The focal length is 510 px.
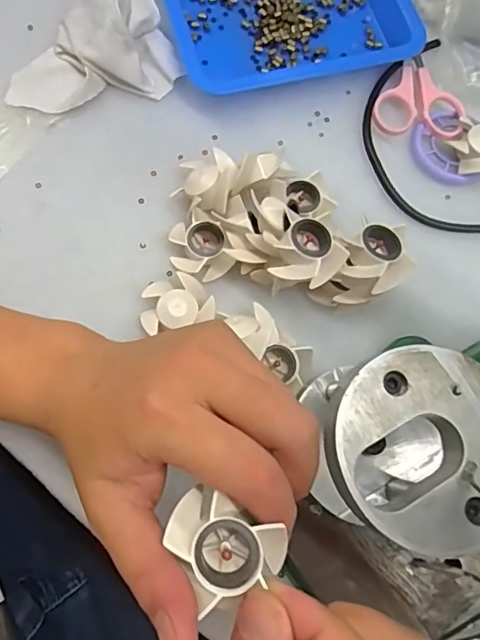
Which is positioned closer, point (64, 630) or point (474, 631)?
point (474, 631)

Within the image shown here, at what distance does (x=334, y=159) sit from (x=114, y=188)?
15.6 cm

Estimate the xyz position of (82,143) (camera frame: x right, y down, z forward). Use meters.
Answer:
(-0.109, -0.122, 0.329)

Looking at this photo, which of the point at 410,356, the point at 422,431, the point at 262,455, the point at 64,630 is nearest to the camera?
the point at 262,455

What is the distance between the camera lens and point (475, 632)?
1.006 ft

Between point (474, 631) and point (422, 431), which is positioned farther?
point (474, 631)

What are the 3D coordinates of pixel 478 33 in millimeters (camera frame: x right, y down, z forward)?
(172, -210, 370)

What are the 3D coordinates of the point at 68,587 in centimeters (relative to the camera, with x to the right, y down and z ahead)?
(-14.1, 21.5, 42.4)

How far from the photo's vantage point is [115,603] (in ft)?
1.393

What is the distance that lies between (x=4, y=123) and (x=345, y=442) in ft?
0.961

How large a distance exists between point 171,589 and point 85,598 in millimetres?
297

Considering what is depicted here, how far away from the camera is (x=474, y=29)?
0.370 m

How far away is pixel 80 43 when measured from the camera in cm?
31.3

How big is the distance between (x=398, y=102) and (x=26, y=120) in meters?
0.260

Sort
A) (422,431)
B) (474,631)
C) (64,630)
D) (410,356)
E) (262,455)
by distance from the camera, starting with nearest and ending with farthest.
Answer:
(262,455), (410,356), (422,431), (474,631), (64,630)

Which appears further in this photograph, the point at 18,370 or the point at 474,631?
the point at 474,631

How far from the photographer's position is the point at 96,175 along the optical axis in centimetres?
32.7

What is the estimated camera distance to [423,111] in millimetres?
356

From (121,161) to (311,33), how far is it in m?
0.174

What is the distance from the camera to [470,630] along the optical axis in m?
0.307

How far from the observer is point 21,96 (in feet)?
1.055

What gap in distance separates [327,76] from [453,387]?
9.70 inches

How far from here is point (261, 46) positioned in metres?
0.356
